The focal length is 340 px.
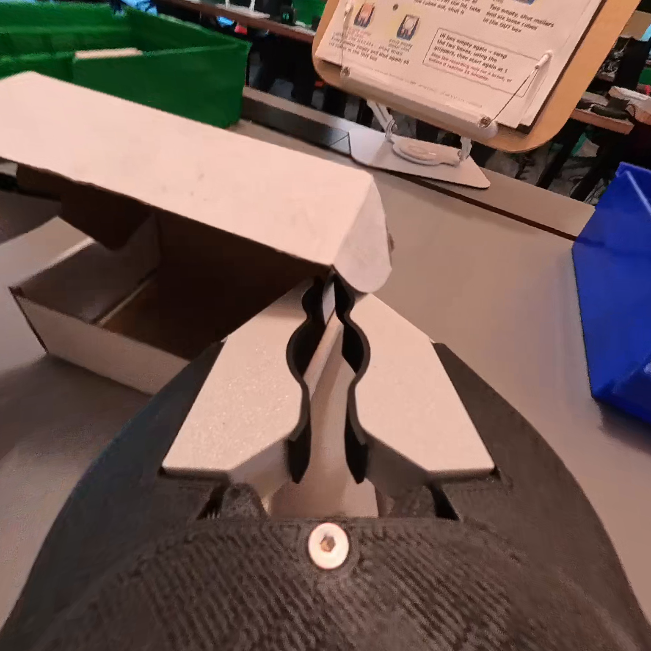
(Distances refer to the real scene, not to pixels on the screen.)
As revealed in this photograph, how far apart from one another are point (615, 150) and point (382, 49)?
5.469ft

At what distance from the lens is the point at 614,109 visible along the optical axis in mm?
1301

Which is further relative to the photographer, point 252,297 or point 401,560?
point 252,297

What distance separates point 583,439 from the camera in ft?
0.765

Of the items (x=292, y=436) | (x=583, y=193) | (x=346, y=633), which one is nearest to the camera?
(x=346, y=633)

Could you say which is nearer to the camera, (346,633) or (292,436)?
(346,633)

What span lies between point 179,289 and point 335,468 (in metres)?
0.154

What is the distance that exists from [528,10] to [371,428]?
51.3 centimetres

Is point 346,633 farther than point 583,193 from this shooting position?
No

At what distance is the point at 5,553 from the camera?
14.3cm

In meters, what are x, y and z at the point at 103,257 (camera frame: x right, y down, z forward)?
(-0.129, -0.040, 0.197)

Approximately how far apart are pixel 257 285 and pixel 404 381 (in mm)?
159

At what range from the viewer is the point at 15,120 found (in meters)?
0.118

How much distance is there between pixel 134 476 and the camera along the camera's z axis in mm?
64

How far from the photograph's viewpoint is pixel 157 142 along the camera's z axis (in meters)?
0.120

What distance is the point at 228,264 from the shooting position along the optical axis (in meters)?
0.216

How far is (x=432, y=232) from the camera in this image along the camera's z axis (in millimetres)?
394

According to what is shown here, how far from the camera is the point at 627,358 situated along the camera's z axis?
232mm

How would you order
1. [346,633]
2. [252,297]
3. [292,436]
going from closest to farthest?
[346,633]
[292,436]
[252,297]

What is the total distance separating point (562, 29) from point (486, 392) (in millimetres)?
483

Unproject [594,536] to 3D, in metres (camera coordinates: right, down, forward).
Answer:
(0.043, 0.034, 0.056)

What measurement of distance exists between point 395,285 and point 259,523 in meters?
0.277

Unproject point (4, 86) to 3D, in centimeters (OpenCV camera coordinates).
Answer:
(-12.5, -9.3, 12.9)
